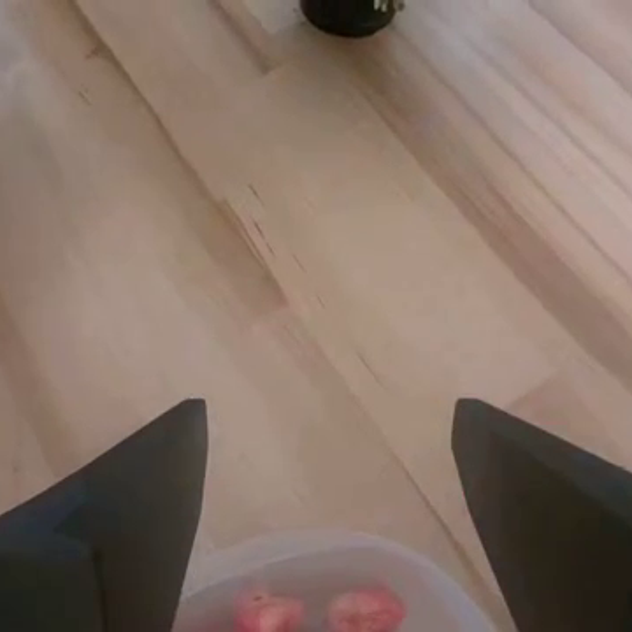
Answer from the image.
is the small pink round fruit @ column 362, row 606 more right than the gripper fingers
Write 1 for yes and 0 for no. 1
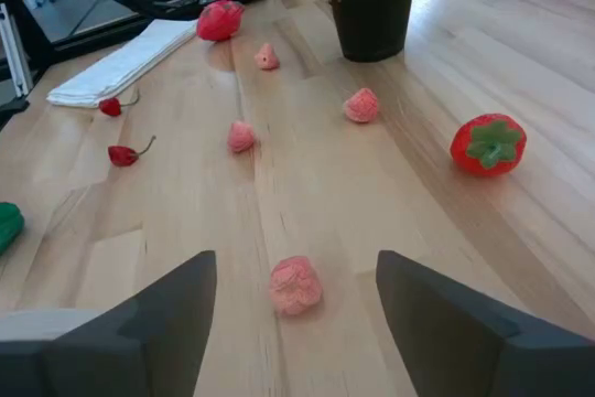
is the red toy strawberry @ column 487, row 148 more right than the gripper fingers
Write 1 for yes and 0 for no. 1
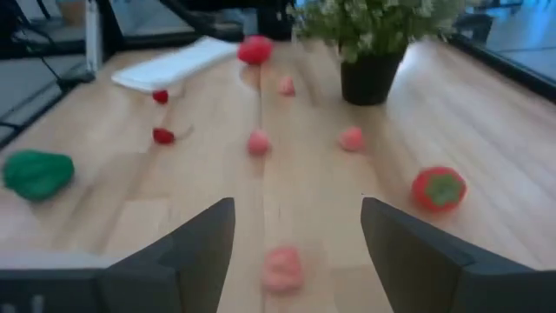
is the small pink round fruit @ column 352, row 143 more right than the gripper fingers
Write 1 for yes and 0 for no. 1
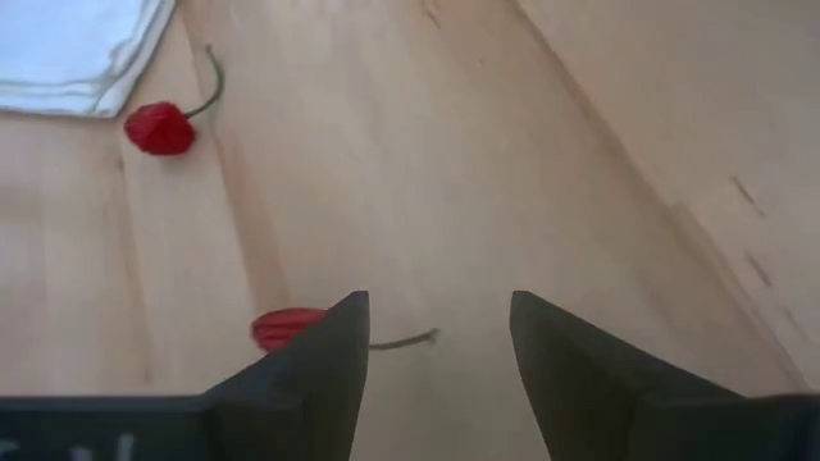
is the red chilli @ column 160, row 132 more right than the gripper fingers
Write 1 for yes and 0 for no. 0
